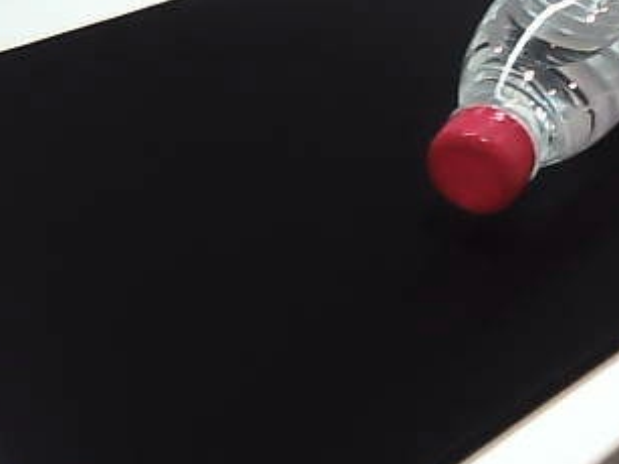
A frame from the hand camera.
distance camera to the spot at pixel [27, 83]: 39.1 cm
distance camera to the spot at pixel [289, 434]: 24.9 cm
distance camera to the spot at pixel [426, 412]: 25.0 cm
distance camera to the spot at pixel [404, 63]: 38.7 cm
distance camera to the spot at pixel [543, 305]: 27.6 cm
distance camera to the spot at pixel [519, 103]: 28.5 cm
